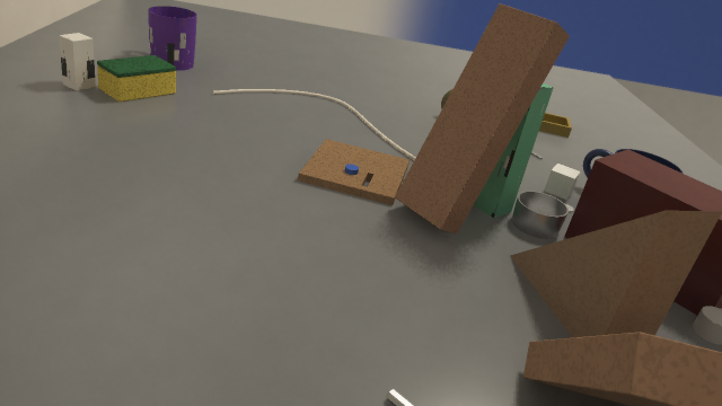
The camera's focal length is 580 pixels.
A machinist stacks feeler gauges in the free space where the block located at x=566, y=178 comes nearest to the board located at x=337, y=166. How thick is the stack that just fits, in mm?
181

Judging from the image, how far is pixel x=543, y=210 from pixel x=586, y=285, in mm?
211

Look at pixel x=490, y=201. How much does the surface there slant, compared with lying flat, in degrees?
90

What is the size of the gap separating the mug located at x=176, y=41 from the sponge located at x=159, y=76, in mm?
58

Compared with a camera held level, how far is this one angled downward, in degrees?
29

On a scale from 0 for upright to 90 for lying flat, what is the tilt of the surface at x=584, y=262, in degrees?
0

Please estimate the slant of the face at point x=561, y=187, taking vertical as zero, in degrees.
0

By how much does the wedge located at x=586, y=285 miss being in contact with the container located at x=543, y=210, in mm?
33

